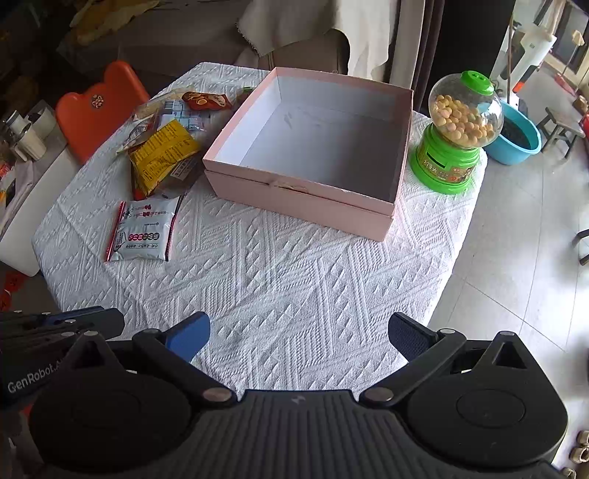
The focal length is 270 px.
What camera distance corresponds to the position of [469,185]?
30.8 centimetres

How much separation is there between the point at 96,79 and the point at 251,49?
1.755m

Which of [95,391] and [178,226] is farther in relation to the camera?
[178,226]

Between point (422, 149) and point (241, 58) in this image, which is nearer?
point (422, 149)

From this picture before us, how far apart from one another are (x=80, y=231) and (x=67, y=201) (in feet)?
0.343

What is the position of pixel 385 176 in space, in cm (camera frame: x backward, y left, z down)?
(-31.7, -10.7, -8.8)

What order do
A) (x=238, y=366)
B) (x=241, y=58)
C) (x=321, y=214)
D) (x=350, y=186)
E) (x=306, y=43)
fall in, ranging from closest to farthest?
(x=238, y=366), (x=321, y=214), (x=350, y=186), (x=306, y=43), (x=241, y=58)

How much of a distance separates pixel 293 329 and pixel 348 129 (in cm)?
27.2

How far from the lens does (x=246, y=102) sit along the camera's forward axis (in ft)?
0.998

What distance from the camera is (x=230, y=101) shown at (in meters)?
0.414

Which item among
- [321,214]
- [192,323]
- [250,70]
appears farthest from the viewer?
[250,70]

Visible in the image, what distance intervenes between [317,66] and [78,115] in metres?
0.767

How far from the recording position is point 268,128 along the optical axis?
368mm

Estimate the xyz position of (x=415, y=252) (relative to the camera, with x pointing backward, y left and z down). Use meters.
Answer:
(-0.277, -0.126, 0.004)

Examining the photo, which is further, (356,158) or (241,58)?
(241,58)

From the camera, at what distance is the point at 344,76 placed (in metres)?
0.313

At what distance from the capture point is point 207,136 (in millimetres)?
378

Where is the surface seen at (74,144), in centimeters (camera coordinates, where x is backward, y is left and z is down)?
(-64.4, 74.5, -34.7)

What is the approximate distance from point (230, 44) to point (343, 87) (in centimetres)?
65.6

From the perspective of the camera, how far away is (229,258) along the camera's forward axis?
29.3 cm

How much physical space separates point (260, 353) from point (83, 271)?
28.1 cm

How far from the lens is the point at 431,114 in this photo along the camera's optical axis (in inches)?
9.79

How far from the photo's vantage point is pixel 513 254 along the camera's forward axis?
0.824 metres
